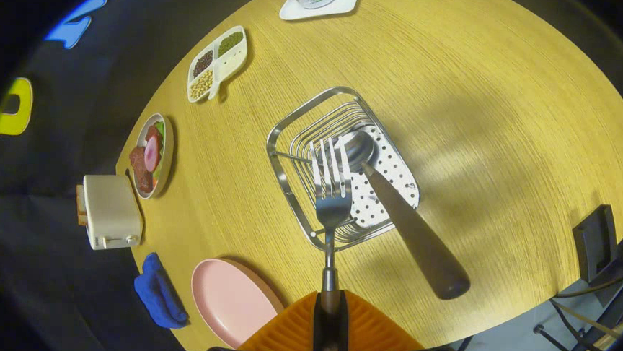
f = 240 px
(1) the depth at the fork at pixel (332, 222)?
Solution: 138 millimetres
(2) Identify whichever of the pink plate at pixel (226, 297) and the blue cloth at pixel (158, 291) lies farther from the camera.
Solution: the blue cloth
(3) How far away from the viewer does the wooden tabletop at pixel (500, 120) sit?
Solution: 174 millimetres
